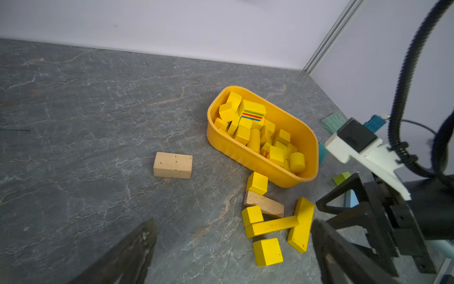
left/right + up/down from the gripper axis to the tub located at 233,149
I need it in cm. right by 1.0, down by 6.7
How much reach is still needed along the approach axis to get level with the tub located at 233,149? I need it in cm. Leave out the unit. 20.5
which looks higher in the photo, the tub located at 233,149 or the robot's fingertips the tub located at 233,149
